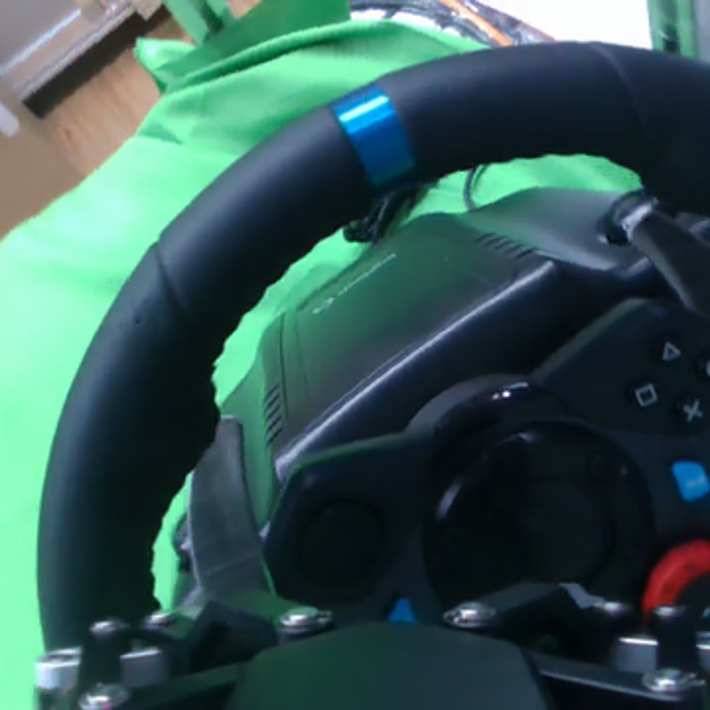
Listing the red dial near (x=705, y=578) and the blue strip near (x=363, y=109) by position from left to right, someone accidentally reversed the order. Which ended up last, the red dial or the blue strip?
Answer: the blue strip
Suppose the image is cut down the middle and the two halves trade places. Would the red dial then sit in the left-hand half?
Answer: yes
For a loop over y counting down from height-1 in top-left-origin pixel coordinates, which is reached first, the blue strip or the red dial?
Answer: the red dial
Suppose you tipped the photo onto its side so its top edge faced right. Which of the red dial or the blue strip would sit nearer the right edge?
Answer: the blue strip
